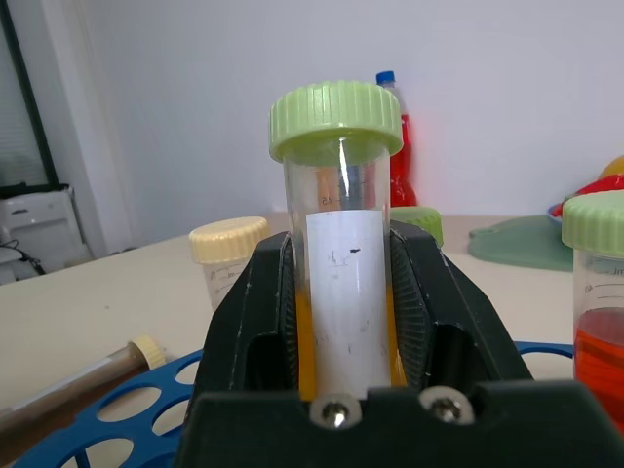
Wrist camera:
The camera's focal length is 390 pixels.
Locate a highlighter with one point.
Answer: I don't see any highlighter in this image.
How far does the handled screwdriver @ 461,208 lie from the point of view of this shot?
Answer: There isn't a handled screwdriver in this view.
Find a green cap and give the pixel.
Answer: 336,117
